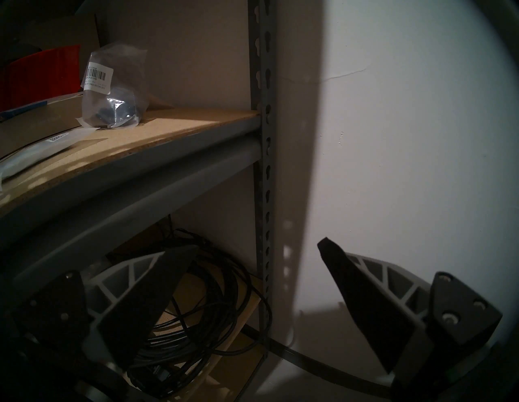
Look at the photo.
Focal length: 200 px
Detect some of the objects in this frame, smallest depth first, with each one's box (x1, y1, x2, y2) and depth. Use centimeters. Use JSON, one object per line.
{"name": "clear plastic bag", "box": [78, 43, 149, 128], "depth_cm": 17.9}
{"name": "coiled black cable", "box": [127, 218, 272, 398], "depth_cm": 27.7}

